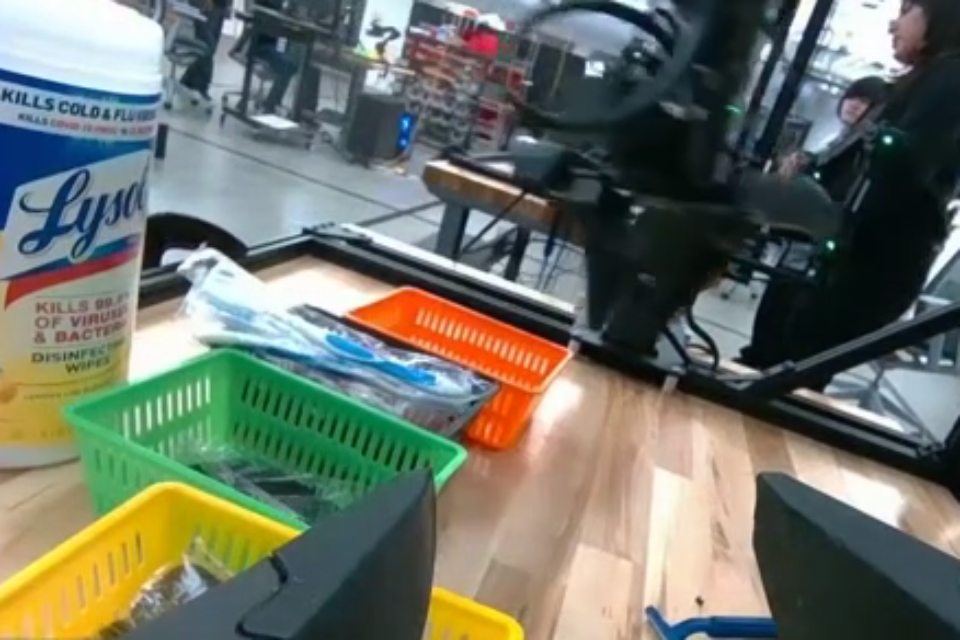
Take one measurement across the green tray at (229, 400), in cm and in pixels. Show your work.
Physical size ~ 17.6 cm
Opposite edges: (74, 426), (465, 452)
Size in pixels = sqrt((465 - 74)**2 + (452 - 426)**2) = 392 px
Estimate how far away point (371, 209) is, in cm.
342.0
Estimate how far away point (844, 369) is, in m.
0.745
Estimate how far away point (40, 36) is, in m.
0.266
